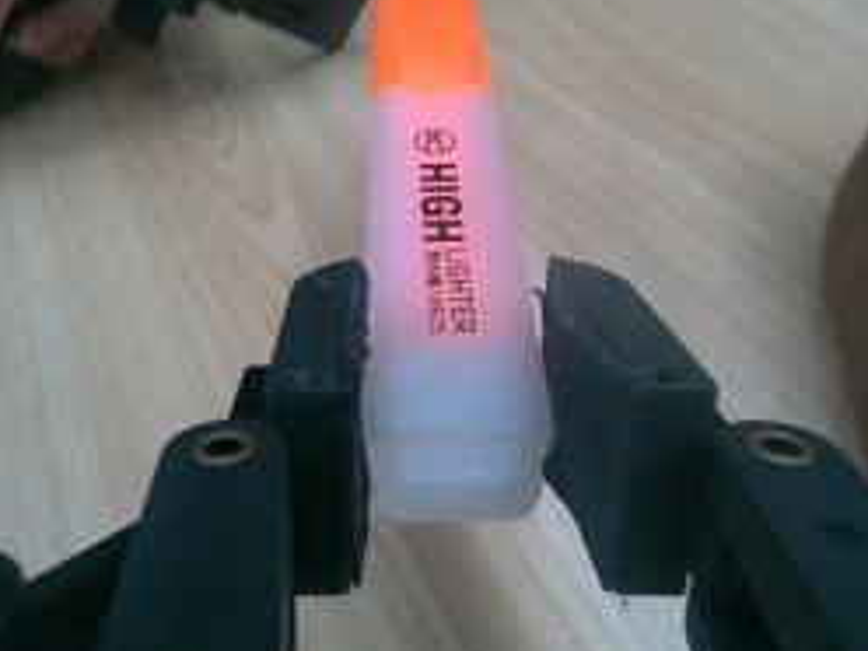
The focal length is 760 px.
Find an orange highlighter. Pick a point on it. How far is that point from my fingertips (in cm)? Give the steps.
Where the fingertips would meet: pixel (450, 323), depth ≈ 11.2 cm
Orange highlighter: pixel (456, 407), depth ≈ 9.0 cm
Ahead = object depth − fingertip depth = 9.0 − 11.2 = -2.2 cm
Right of the fingertips ≈ -0.1 cm
Down from the fingertips ≈ 0.9 cm
Distance = √(ahead² + right² + down²) = √((-2.2)² + (-0.1)² + 0.9²) = 2.4 cm
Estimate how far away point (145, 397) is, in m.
0.198
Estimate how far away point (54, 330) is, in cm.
22.1
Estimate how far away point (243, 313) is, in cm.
21.0
